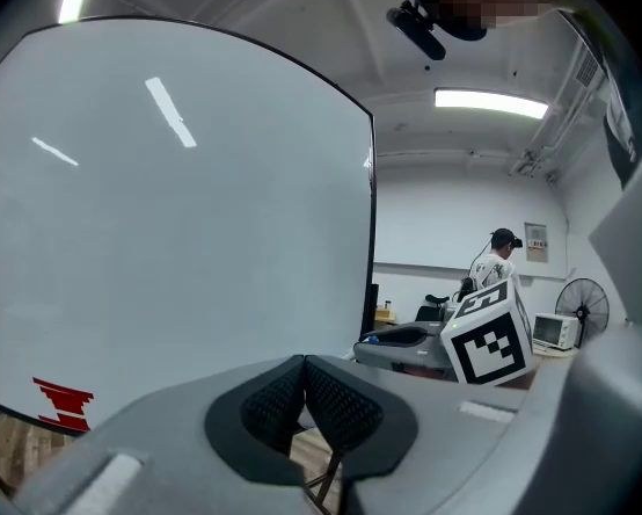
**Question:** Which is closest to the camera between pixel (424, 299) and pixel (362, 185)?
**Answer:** pixel (362, 185)

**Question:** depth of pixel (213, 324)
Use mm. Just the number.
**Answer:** 233

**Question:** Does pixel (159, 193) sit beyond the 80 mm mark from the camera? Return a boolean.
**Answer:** True

